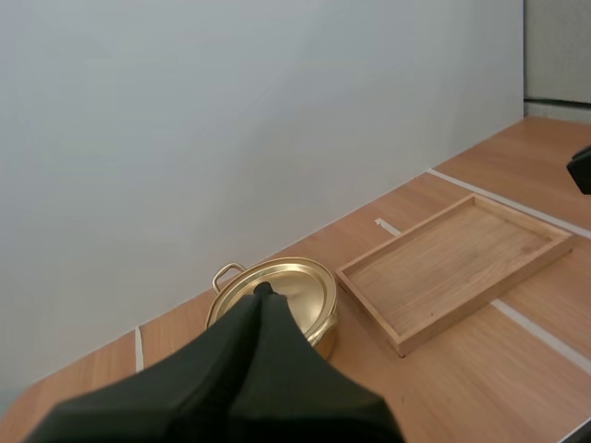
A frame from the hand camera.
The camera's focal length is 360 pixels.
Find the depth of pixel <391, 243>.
53.6 cm
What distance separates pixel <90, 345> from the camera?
58.5 cm
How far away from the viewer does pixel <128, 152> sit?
49.1 cm
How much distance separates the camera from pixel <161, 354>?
53.3 cm
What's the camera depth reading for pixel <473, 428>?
32.3 cm
